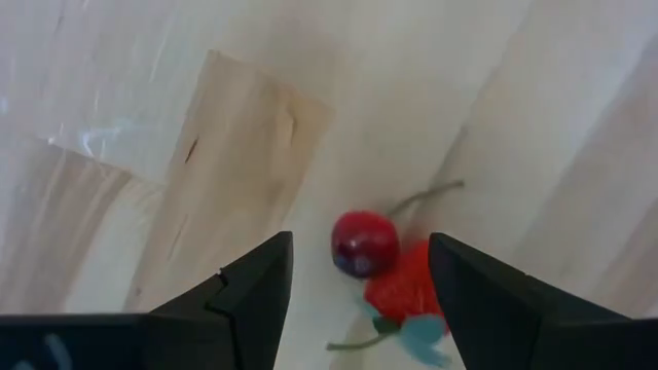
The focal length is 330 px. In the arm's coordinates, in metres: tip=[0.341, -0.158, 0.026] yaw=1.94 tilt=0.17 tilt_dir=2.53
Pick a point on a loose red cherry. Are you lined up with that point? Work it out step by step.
Loose red cherry: at (364, 244)
Going straight down, the gripper lands at: (360, 241)
Offset right in the image ≈ 0.001 m
Offset up in the image ≈ -0.001 m
Image right, in the arm's axes = (cos(yaw), sin(yaw)) = (cos(1.94), sin(1.94)) = (-0.361, 0.933)
Image up, in the arm's axes = (-sin(yaw), cos(yaw)) = (-0.933, -0.361)
Move = offset right × image right + offset up × image up = 0.001 × (-0.361, 0.933) + (-0.001) × (-0.933, -0.361) = (0.001, 0.001) m
Target = tip + move = (0.341, -0.158) + (0.001, 0.001) = (0.342, -0.157) m
Distance to move = √(0.001² + 0.001²) = 0.001 m
Lined up (within 0.02 m)? 0.001 < 0.02, so yes
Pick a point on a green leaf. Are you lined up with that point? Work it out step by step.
Green leaf: at (385, 325)
Going straight down, the gripper lands at: (360, 241)
Offset right in the image ≈ 0.009 m
Offset up in the image ≈ -0.033 m
Image right, in the arm's axes = (cos(yaw), sin(yaw)) = (cos(1.94), sin(1.94)) = (-0.361, 0.933)
Image up, in the arm's axes = (-sin(yaw), cos(yaw)) = (-0.933, -0.361)
Move = offset right × image right + offset up × image up = 0.009 × (-0.361, 0.933) + (-0.033) × (-0.933, -0.361) = (0.028, 0.020) m
Target = tip + move = (0.341, -0.158) + (0.028, 0.020) = (0.369, -0.138) m
Distance to move = √(0.028² + 0.020²) = 0.034 m
Lined up (within 0.02 m)? 0.034 ≥ 0.02, so no
